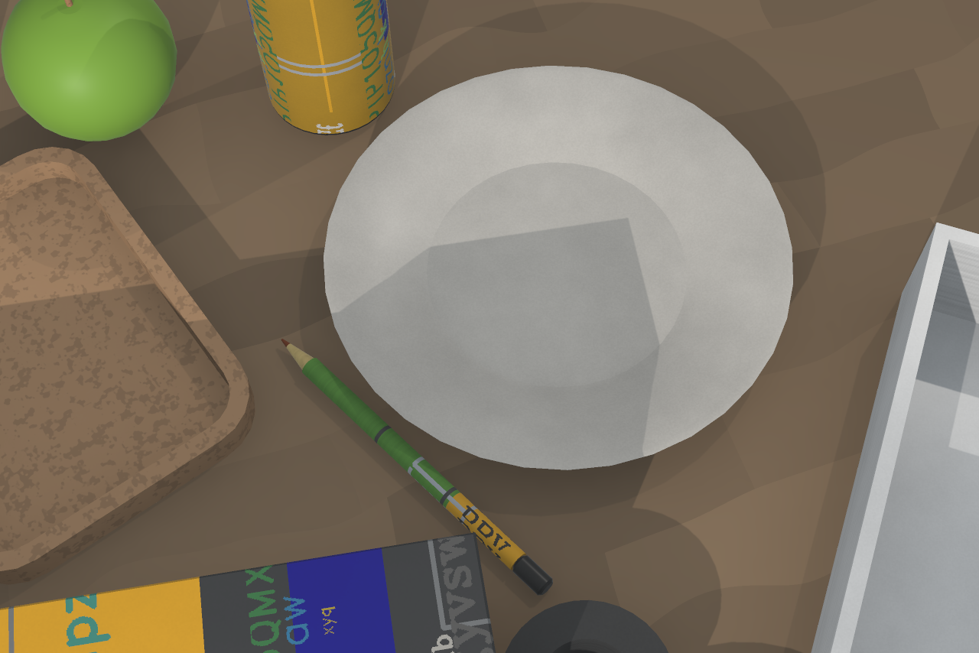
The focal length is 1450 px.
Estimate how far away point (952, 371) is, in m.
0.538
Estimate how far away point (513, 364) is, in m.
0.540
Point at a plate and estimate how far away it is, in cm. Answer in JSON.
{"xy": [558, 268], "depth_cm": 56.0}
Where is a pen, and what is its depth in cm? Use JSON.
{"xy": [423, 472], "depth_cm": 51.7}
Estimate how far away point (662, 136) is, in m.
0.578
